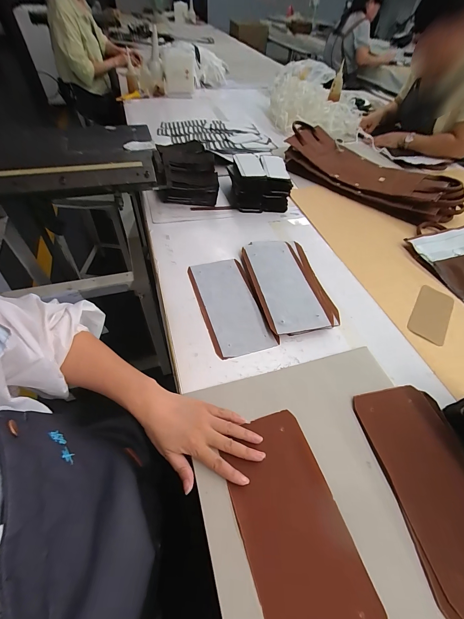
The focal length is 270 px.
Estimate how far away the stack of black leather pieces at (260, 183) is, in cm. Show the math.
Edge pixels: (231, 184), (292, 184)
True span ≈ 18.5 cm
Span in the image = 292 − 231 = 61 px
Distance = focal length × true span ÷ span in the image = 270 × 18.5 ÷ 61 = 81.9 cm
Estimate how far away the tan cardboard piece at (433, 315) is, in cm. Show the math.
Edge pixels: (443, 292), (425, 340)
True span ≈ 11.2 cm
Span in the image = √((443 − 425)² + (340 − 292)²) = 51 px
Distance = focal length × true span ÷ span in the image = 270 × 11.2 ÷ 51 = 59.3 cm
